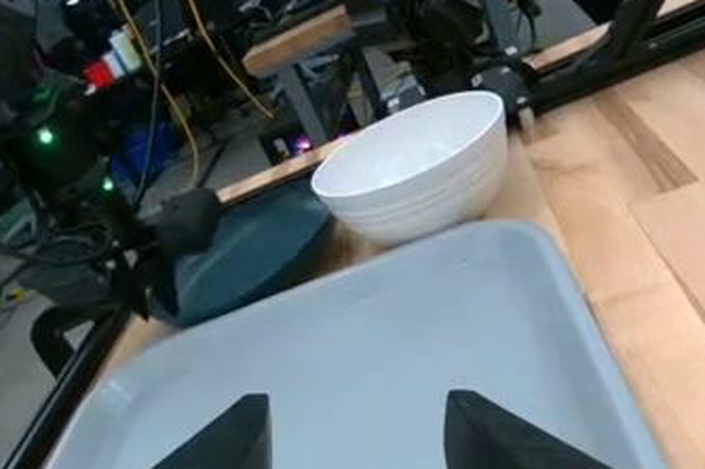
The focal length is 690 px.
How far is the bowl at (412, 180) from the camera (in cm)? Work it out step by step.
Physical span ~ 13.3 cm
Edges: (328, 206), (506, 138)
Span in pixels = sqrt((506 - 328)**2 + (206 - 138)**2) = 191 px
Distance from the camera = focal length * physical span / span in pixels = 690 * 13.3 / 191 = 48.0 cm
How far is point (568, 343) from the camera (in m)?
0.34
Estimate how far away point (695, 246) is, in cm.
38.0
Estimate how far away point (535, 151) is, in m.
0.57
